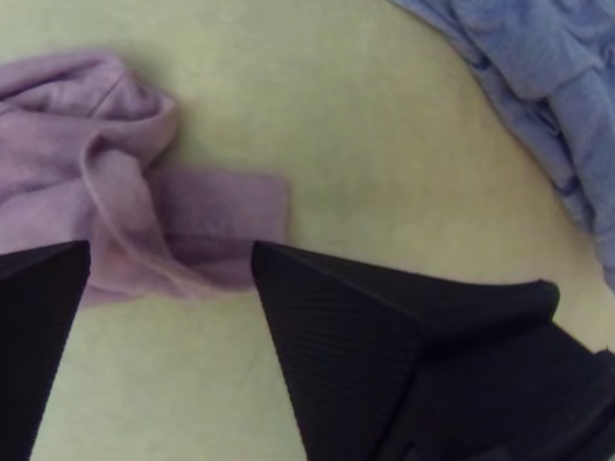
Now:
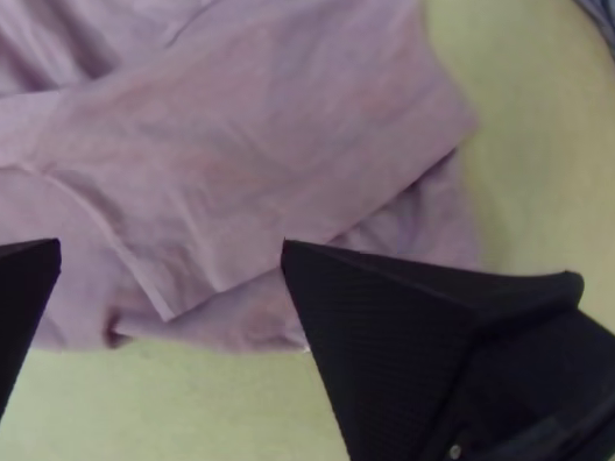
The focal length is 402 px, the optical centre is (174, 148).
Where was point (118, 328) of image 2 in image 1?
out of view
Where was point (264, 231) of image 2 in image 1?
out of view
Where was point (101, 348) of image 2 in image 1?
out of view
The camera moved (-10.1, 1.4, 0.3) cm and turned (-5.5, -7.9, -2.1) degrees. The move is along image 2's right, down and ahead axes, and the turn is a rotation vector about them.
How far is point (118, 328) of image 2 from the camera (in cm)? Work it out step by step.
Same point in image 1: out of view, so can't triangulate
Depth by eye ~ 16.2 cm
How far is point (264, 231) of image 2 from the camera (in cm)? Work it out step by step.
Same point in image 1: out of view, so can't triangulate
Depth by eye ~ 15.4 cm
